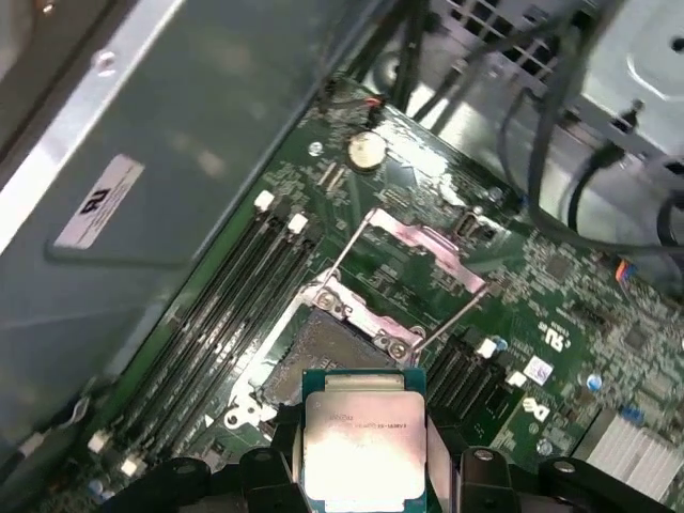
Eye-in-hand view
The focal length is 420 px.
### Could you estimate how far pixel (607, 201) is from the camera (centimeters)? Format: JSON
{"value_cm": 24.9}

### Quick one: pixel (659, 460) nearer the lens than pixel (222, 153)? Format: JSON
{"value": false}

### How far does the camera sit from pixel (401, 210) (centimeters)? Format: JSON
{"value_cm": 23.4}

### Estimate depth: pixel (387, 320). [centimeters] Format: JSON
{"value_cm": 21.9}

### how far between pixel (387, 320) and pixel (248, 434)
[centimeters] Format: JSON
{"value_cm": 9.9}

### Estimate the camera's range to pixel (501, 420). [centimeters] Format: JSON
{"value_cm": 20.2}

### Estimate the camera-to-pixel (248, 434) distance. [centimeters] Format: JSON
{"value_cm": 22.9}

